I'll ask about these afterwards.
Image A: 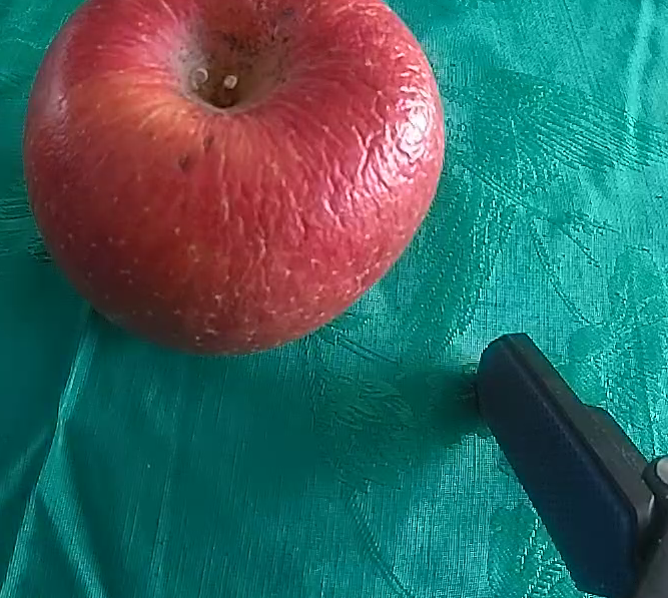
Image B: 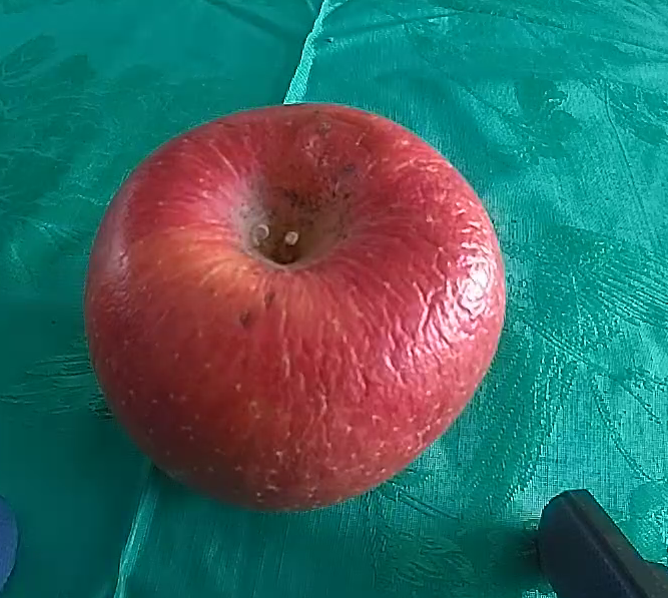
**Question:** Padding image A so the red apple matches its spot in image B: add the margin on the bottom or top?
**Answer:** Top

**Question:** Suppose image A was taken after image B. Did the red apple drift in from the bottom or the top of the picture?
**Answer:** The bottom

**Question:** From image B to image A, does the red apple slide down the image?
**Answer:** No

